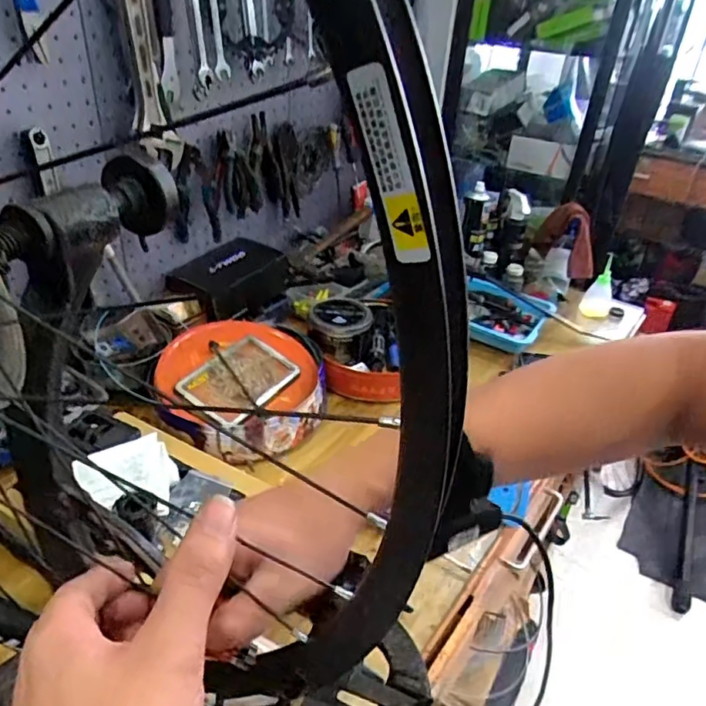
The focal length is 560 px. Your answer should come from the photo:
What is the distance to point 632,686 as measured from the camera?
5.081 feet

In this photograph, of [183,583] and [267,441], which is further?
[267,441]

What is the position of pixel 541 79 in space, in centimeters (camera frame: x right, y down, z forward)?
(53.0, -77.1, 158.6)

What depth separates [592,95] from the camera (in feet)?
5.482

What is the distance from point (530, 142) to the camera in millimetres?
1515

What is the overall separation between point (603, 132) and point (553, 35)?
0.365 m

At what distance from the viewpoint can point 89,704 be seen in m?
0.185

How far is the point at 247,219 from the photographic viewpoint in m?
1.235

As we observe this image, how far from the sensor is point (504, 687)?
102.0 centimetres

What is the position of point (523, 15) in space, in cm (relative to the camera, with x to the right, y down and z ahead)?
(44.1, -87.0, 145.4)

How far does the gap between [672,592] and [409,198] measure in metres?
1.990

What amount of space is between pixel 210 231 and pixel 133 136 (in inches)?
10.59

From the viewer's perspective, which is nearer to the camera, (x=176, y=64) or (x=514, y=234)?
(x=176, y=64)

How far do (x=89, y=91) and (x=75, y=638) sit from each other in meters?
0.894

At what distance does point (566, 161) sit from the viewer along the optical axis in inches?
58.59

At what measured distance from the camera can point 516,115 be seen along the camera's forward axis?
5.384 ft

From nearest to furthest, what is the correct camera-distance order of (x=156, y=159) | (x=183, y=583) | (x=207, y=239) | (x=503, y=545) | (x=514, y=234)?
(x=183, y=583), (x=503, y=545), (x=156, y=159), (x=207, y=239), (x=514, y=234)

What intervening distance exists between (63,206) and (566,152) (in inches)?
47.71

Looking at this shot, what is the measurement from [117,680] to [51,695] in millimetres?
25

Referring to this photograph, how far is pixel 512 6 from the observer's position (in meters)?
1.541

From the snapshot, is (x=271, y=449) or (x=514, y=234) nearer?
(x=271, y=449)

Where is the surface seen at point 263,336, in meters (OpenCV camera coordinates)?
(-0.164, -0.030, 1.030)

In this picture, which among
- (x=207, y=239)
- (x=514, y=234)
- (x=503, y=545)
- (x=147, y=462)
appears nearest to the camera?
(x=147, y=462)
